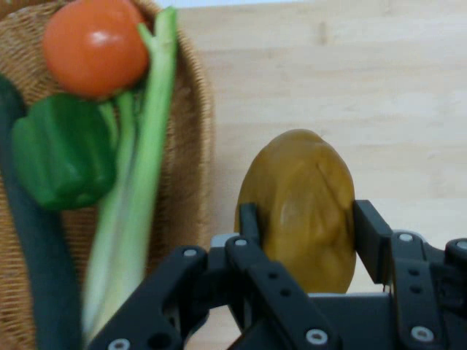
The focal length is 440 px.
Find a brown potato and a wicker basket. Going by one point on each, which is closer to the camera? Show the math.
Brown potato: pixel (303, 208), depth ≈ 17.8 cm
Wicker basket: pixel (186, 146), depth ≈ 38.7 cm
Depths: 17.8 < 38.7
Answer: brown potato
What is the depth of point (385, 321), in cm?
10.7
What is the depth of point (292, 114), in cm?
40.0
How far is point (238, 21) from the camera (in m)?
0.419
